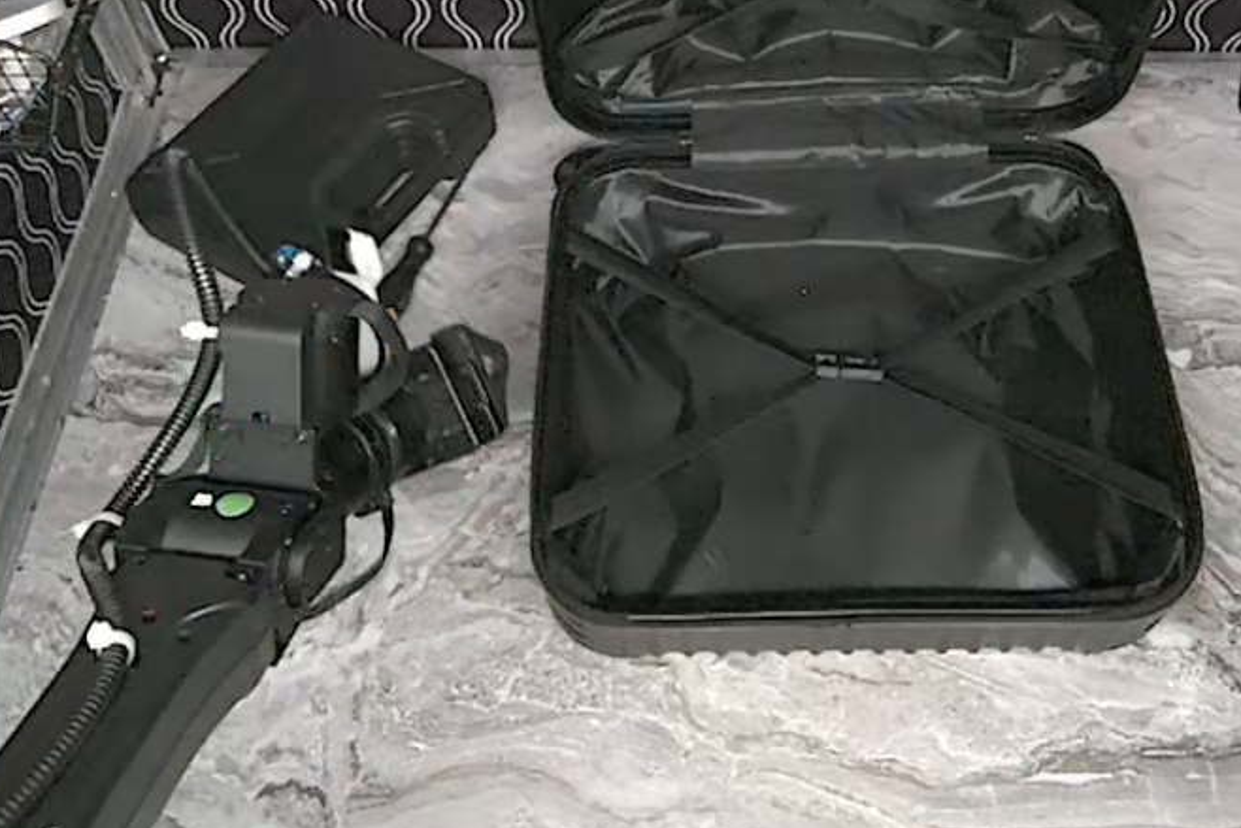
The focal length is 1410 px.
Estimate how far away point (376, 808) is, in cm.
84.2
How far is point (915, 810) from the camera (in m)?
0.841
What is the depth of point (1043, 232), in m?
1.055
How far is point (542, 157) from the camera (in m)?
1.148
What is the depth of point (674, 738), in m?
0.867
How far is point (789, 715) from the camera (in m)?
0.877
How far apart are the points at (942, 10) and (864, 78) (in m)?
0.137
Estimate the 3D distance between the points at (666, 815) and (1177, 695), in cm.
32.8
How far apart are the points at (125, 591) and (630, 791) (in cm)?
39.6
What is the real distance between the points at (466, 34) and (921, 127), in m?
0.439
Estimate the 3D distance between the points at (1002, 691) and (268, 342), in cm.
51.1
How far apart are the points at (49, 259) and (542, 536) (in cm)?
54.3
